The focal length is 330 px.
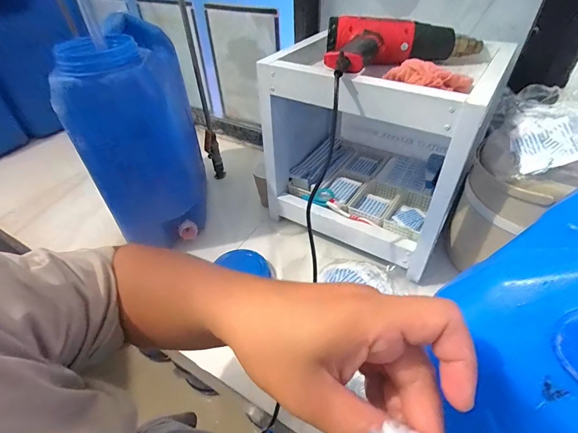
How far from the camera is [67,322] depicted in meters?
0.25

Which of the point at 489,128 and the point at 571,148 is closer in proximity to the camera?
the point at 571,148

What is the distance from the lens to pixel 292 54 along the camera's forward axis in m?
0.60

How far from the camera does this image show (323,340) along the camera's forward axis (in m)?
0.17

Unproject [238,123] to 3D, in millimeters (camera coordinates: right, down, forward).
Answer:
(-160, -292, 1025)

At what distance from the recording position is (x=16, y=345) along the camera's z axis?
20.2cm

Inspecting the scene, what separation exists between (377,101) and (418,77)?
72mm

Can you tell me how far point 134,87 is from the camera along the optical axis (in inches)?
19.63

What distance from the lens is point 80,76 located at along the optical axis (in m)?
0.47

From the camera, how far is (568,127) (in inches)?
17.46

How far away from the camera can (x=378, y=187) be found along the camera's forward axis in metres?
0.72

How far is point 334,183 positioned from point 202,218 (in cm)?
30.7

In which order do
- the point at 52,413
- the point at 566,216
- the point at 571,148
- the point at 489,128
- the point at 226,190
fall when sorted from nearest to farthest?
the point at 52,413 → the point at 566,216 → the point at 571,148 → the point at 489,128 → the point at 226,190

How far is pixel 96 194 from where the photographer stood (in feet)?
2.85

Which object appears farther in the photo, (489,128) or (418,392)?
(489,128)

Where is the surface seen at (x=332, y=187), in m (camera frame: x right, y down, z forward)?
(0.096, -0.065, 0.721)

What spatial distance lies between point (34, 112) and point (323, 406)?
1.19 m

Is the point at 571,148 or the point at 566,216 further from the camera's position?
the point at 571,148

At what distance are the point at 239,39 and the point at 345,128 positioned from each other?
14.54 inches

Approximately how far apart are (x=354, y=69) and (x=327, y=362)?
1.452ft

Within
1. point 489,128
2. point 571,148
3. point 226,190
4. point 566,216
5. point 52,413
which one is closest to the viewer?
point 52,413

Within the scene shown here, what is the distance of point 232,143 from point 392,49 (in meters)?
0.64

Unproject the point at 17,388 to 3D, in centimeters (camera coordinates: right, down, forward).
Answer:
(-15.9, 10.1, 19.1)
